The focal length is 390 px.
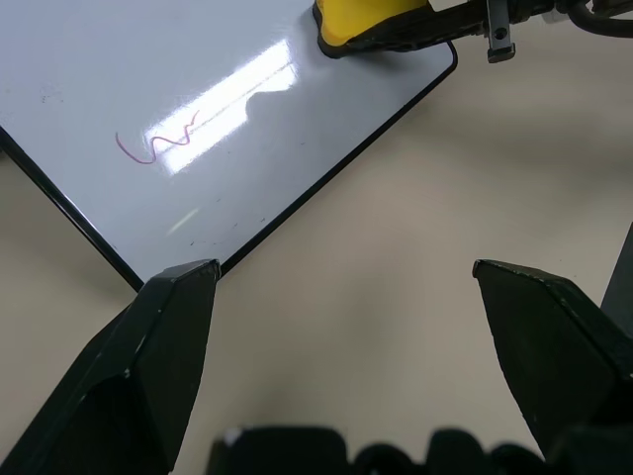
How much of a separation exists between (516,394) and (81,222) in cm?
16.4

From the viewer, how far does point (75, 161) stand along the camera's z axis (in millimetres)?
160

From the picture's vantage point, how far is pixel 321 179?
8.72 inches

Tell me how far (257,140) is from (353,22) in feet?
0.293

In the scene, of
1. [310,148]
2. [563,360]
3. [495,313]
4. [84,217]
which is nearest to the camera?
[563,360]

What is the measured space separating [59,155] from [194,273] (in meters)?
0.114

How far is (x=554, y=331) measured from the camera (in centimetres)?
7.1

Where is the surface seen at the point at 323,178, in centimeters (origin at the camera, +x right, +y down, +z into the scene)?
(0.4, -3.4, 22.3)

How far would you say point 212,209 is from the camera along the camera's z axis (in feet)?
0.615

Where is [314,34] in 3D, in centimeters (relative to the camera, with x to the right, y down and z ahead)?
(-0.1, -12.0, 22.6)

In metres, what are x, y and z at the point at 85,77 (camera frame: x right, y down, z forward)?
(-0.098, -0.069, 0.164)

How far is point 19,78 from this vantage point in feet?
0.501

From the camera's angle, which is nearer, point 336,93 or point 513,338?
point 513,338

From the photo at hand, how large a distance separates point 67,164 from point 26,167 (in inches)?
0.56

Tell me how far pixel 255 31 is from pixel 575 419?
0.708ft

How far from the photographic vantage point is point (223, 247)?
0.616 ft

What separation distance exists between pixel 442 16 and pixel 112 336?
0.715ft

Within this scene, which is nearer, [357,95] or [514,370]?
[514,370]

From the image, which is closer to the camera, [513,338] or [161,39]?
[513,338]

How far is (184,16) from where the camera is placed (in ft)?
0.619

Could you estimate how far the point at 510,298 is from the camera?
0.284ft

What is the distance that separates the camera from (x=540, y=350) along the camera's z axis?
74 millimetres

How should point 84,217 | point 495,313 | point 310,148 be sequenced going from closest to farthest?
point 495,313 < point 84,217 < point 310,148
